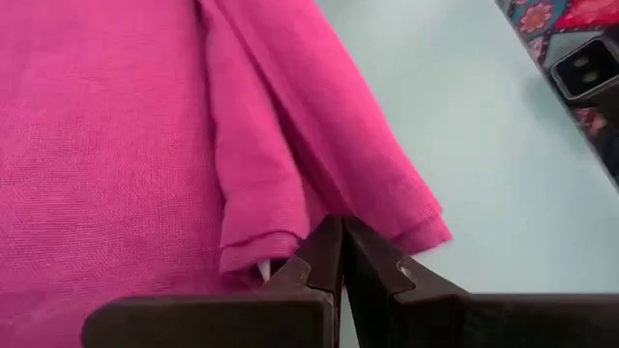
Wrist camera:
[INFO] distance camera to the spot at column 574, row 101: 12.1 inches
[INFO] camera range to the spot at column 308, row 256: 2.9 inches
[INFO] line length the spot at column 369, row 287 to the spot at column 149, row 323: 1.9 inches
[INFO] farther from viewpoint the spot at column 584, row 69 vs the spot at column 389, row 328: the spot at column 584, row 69
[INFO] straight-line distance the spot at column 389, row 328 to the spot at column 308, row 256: 0.9 inches
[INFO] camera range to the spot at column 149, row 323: 1.4 inches
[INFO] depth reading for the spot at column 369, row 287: 2.8 inches
